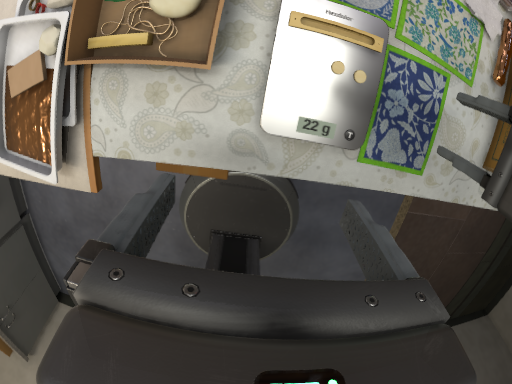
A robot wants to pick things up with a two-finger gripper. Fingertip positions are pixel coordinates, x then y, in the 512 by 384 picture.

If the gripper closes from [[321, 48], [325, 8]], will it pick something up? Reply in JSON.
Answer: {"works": true}

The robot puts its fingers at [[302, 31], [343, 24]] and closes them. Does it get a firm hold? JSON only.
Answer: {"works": false, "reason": "too_narrow"}

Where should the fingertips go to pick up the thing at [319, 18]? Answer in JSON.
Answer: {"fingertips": [[334, 46], [339, 17]]}

